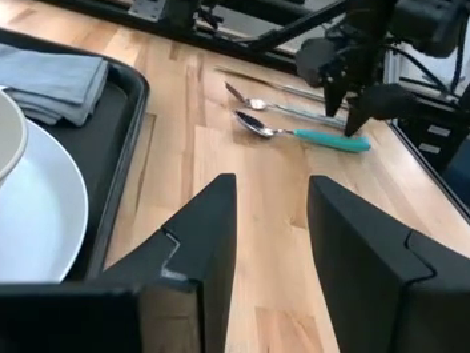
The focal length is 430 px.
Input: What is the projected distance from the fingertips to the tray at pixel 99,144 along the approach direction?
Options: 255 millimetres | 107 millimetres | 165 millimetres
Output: 255 millimetres
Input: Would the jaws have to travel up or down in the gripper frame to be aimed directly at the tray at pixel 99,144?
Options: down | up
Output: down
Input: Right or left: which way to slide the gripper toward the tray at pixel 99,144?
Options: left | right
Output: left
